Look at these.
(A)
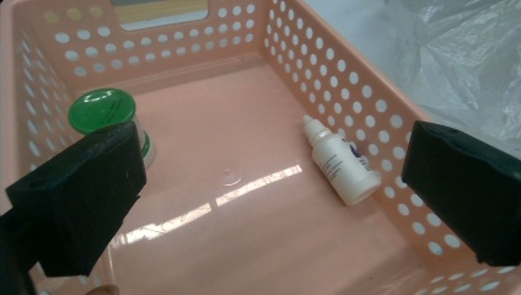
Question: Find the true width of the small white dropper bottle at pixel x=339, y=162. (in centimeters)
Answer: 2.9

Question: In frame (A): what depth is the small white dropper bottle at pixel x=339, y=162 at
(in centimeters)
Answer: 19.9

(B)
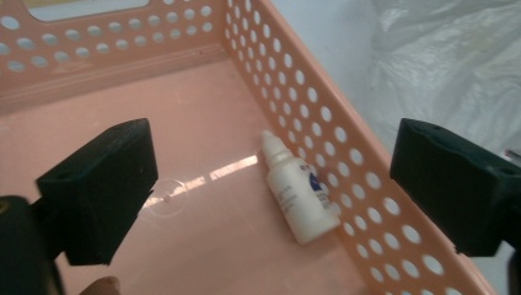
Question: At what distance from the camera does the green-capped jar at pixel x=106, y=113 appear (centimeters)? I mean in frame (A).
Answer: 17.0

